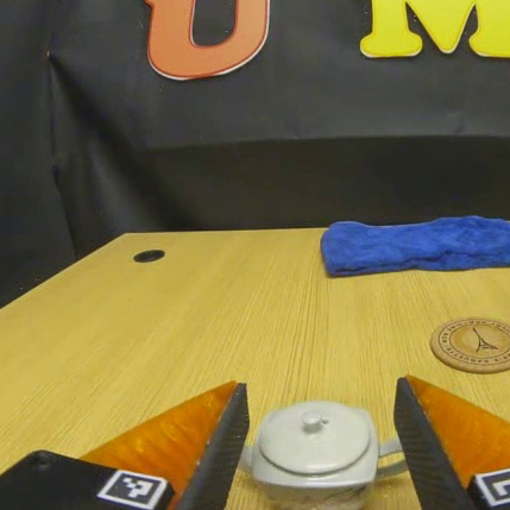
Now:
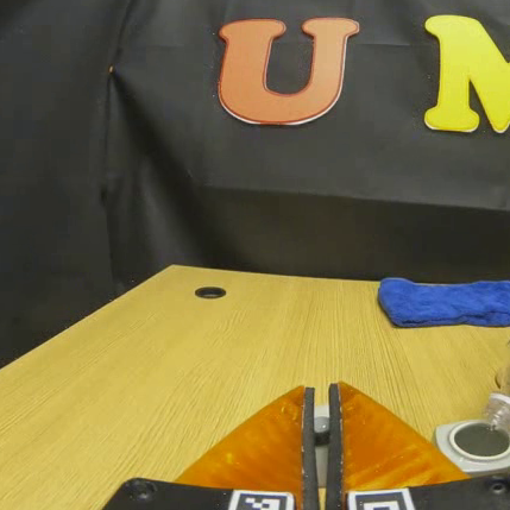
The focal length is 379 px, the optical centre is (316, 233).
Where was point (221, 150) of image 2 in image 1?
[156, 111]
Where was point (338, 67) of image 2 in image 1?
[263, 9]
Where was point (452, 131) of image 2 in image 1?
[393, 57]
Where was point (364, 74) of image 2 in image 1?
[292, 12]
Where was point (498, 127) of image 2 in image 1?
[446, 48]
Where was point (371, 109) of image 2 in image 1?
[303, 47]
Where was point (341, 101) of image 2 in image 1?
[270, 42]
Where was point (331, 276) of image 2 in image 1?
[283, 226]
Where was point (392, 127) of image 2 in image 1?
[328, 62]
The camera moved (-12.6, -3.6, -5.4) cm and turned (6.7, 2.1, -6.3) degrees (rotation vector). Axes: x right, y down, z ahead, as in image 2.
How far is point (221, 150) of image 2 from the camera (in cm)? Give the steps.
Same point in image 1: (156, 111)
Lens distortion: too large to triangulate
Depth by eye ~ 78.1 cm
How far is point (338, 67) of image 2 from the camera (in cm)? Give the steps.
Same point in image 1: (263, 9)
Lens distortion: too large to triangulate
Depth by eye ~ 74.5 cm
